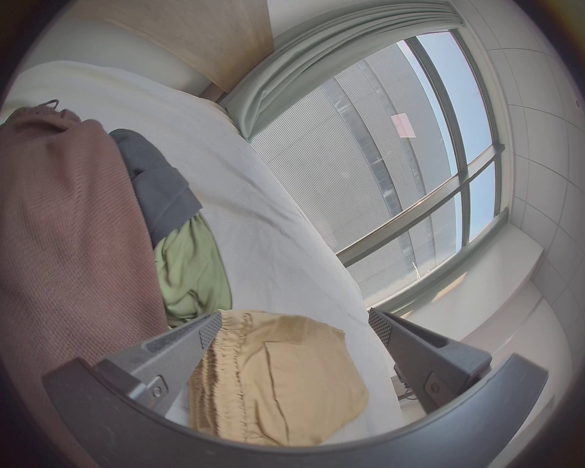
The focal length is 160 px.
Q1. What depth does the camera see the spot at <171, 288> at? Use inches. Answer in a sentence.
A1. The camera is separated from the spot at <171, 288> by 4.6 inches.

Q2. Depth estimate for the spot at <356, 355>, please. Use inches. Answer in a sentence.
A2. In camera coordinates, the spot at <356, 355> has a depth of 17.7 inches.

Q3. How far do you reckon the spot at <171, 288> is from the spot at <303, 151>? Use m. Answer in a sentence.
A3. The distance separating the spot at <171, 288> and the spot at <303, 151> is roughly 1.097 meters.

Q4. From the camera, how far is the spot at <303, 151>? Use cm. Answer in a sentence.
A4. The spot at <303, 151> is at a depth of 100.3 centimeters.

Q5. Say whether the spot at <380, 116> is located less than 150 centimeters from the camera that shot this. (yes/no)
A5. Yes.

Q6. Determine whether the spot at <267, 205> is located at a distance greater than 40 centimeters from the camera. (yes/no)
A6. Yes.

